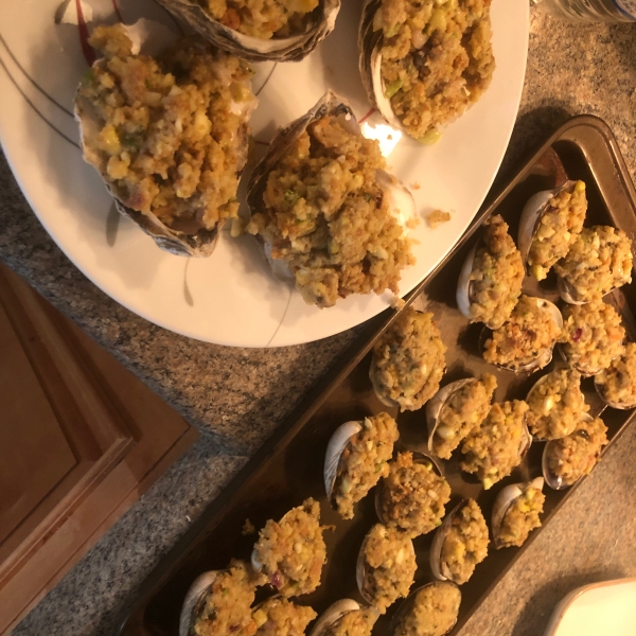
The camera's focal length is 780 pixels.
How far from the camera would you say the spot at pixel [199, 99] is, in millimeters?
The spot at pixel [199, 99] sits about 377 millimeters away.

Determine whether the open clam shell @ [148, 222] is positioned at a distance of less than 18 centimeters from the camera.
No

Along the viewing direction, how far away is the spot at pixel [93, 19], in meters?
I'd say 0.373 meters.

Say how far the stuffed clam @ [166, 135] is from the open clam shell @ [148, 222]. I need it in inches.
1.7 inches or so.

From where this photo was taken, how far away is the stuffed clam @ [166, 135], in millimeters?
Roughly 365 millimeters from the viewpoint.

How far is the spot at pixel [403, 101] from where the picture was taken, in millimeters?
Looks like 457 millimeters.

